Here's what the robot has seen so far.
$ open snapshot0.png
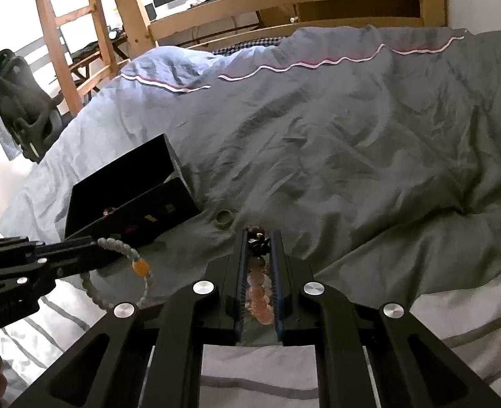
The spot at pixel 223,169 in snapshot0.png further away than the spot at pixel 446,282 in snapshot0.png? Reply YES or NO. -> YES
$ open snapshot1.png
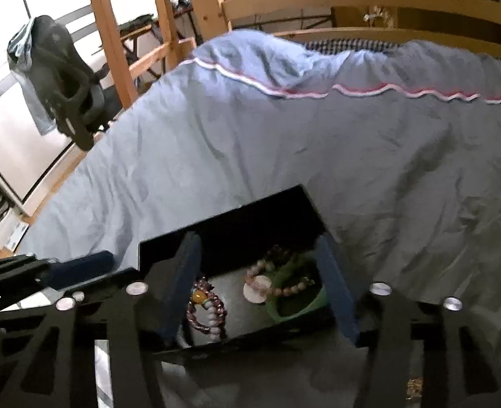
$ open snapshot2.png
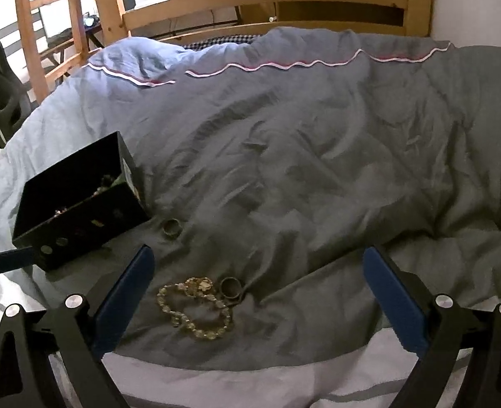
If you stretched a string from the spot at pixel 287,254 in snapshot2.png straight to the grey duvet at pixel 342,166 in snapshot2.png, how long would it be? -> 112 mm
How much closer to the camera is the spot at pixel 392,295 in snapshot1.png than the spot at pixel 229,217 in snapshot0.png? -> 224 mm
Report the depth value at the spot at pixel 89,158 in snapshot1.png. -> 384 mm
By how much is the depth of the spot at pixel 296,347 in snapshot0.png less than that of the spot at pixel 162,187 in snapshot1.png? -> 159 mm
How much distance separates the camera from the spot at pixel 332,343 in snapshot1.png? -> 192 mm
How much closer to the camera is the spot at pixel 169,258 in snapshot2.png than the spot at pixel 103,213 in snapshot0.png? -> 115 mm
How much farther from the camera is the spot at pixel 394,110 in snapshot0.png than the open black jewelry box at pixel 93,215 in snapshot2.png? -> 41 mm
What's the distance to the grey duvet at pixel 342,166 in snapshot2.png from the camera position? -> 258 mm
